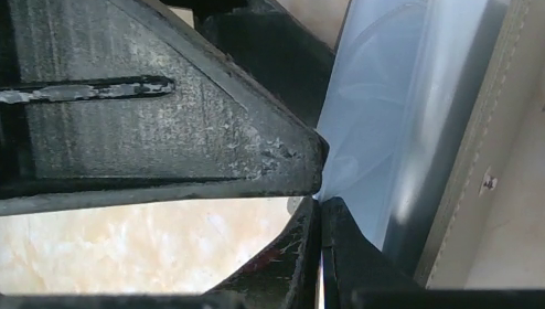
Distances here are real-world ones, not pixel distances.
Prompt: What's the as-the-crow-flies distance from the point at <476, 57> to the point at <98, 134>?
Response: It comes to 8.8 centimeters.

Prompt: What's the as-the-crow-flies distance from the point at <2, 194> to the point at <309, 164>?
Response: It comes to 6.5 centimeters.

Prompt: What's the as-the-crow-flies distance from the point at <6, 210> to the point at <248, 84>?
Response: It comes to 5.6 centimeters.

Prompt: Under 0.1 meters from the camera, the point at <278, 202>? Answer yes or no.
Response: no

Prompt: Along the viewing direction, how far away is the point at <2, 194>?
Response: The point at <2, 194> sits about 10.8 centimeters away.

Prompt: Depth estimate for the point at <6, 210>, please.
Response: Roughly 10.5 centimeters from the viewpoint.

